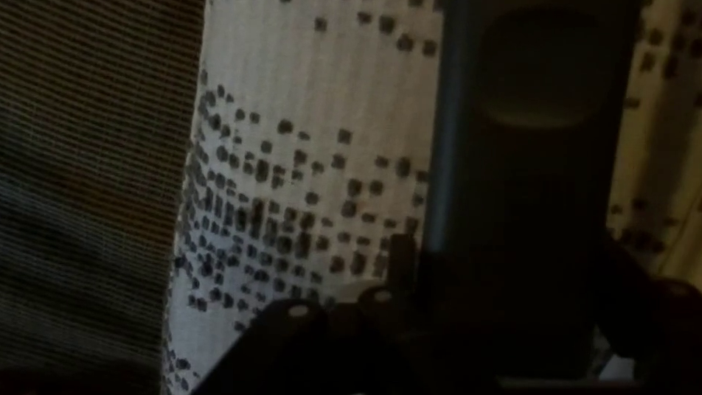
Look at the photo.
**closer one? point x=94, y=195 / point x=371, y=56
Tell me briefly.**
Point x=371, y=56 sits closer.

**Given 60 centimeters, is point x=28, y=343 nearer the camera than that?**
yep

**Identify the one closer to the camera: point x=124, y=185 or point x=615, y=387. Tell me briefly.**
Point x=615, y=387 is closest.

